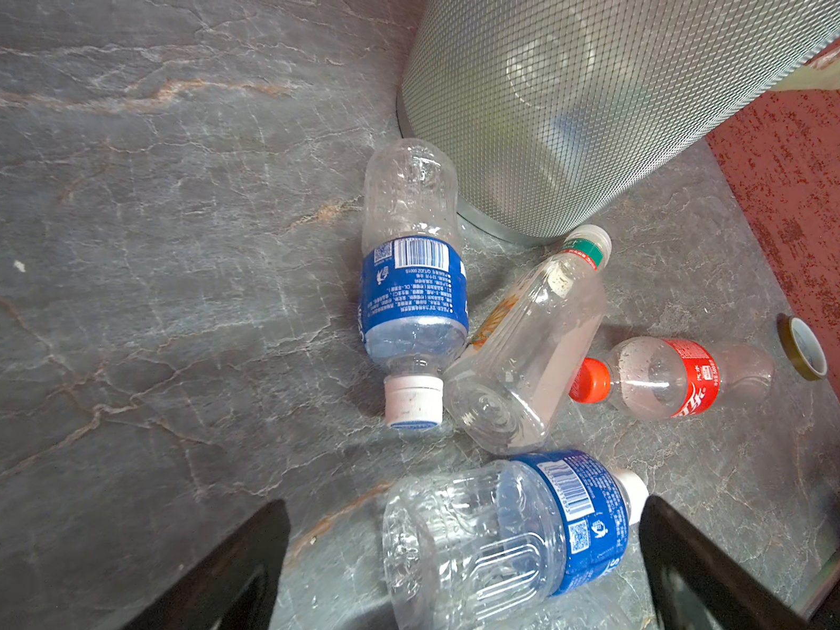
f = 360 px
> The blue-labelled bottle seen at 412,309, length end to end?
Approx. 163 mm
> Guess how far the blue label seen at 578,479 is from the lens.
Approx. 191 mm
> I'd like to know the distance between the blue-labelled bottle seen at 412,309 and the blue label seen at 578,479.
Approx. 122 mm
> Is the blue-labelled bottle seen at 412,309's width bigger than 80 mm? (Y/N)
N
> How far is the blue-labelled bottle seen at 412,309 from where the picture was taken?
Approx. 180 mm
